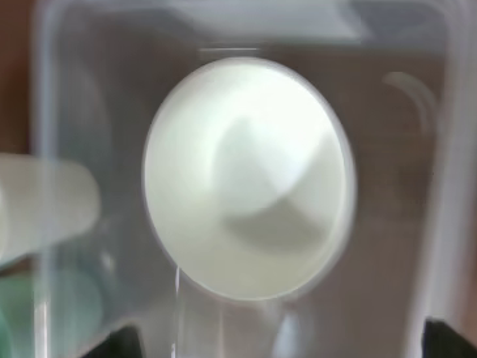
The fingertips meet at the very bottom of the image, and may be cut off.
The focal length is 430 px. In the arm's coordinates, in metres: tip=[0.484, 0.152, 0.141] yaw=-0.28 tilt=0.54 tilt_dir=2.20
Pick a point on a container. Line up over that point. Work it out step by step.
Container: pixel (383, 28)
Going straight down, the gripper lands at: (393, 228)
Offset right in the picture ≈ -0.008 m
Offset up in the picture ≈ 0.105 m
Picture right, in the arm's axes = (cos(yaw), sin(yaw)) = (cos(-0.28), sin(-0.28)) = (0.961, -0.276)
Picture up, in the arm's axes = (-sin(yaw), cos(yaw)) = (0.276, 0.961)
Move = offset right * picture right + offset up * picture up = -0.008 * (0.961, -0.276) + 0.105 * (0.276, 0.961) = (0.021, 0.103) m
New position = tip + move = (0.484, 0.152) + (0.021, 0.103) = (0.505, 0.255) m
Length of the move = sqrt(0.021^2 + 0.103^2) = 0.105 m
Lined up before the move (within 0.02 m)? 0.105 >= 0.02, so no
